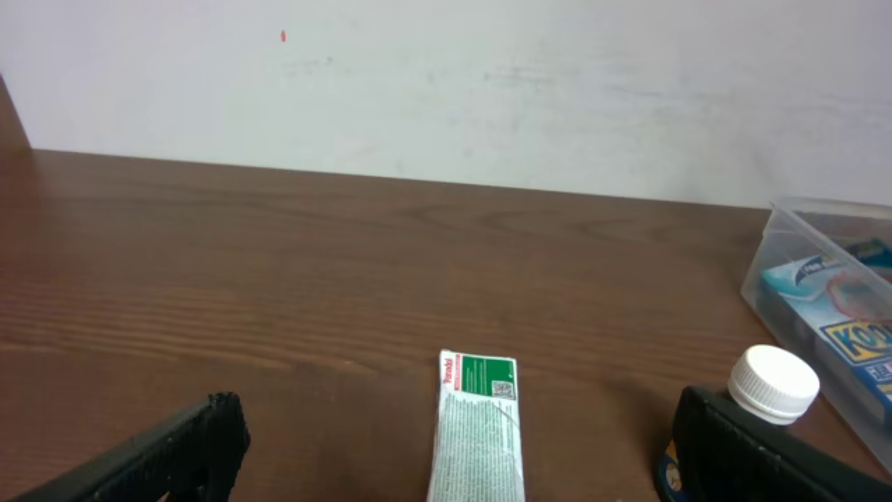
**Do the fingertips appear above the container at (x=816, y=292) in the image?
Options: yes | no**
no

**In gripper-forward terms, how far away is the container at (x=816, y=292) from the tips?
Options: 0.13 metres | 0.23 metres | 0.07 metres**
0.23 metres

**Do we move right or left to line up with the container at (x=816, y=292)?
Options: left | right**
right

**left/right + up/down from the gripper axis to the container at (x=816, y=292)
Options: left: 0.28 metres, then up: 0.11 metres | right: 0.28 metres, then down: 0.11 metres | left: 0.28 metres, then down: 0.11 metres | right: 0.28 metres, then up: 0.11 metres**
right: 0.28 metres, then down: 0.11 metres

